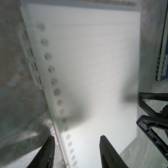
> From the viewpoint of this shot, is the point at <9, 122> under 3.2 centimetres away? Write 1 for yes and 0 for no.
0
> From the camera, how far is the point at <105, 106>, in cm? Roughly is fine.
I'd say 14 centimetres.
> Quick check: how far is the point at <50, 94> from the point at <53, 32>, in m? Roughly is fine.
Estimated: 0.05 metres.
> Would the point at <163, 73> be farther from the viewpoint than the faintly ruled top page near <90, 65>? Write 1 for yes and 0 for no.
1
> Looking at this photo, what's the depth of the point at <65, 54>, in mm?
Approximately 88 millimetres.
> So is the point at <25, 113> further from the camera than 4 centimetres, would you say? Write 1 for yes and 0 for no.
1
